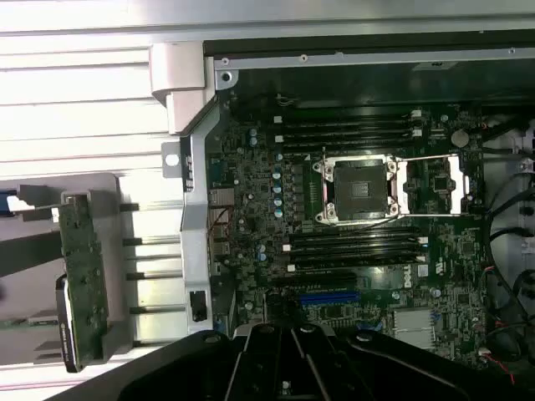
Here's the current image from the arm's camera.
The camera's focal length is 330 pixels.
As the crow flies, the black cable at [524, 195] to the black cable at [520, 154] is 5.2 cm.
